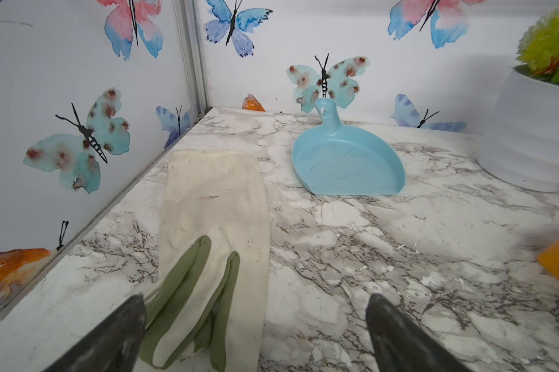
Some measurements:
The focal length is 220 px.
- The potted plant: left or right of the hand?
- Going by the photo, right.
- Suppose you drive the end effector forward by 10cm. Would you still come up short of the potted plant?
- yep
